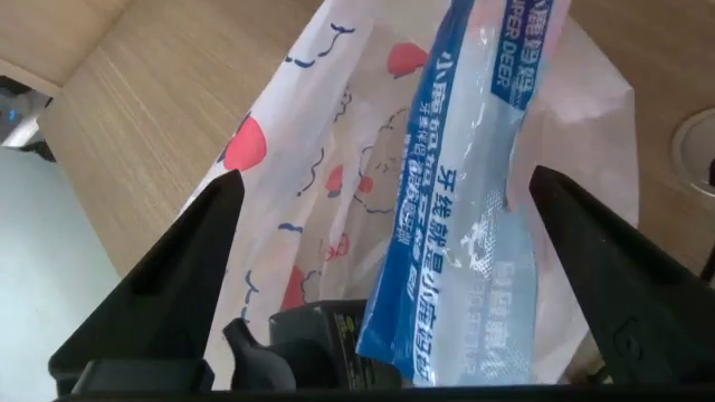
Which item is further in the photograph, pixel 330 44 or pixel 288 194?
pixel 288 194

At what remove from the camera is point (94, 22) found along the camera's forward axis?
1.496 feet

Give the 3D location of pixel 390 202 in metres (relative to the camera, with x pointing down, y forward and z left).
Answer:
(0.002, 0.272, -0.027)

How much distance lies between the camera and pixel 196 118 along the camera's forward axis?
36.5cm

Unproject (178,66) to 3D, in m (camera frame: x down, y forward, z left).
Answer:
(-0.146, 0.398, 0.192)

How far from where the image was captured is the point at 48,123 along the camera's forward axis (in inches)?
17.71

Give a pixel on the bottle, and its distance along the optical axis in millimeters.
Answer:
[313, 335], 174 millimeters

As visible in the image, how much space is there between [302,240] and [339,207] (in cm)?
3.7

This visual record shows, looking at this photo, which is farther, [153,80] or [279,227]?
[153,80]

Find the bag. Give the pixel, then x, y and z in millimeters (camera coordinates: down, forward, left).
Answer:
(323, 134), at (-39, 217, 18)

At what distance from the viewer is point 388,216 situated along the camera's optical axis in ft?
0.889

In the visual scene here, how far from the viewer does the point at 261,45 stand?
1.201 ft

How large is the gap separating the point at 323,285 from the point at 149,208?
0.647ft

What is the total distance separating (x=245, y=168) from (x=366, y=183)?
0.115 m

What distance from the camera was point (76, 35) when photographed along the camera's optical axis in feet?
1.494

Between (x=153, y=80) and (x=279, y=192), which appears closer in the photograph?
(x=279, y=192)

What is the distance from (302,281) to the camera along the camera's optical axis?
0.893 feet

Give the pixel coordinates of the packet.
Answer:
(469, 223)

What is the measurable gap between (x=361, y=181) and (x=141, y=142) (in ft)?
0.843

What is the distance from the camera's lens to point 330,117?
214mm
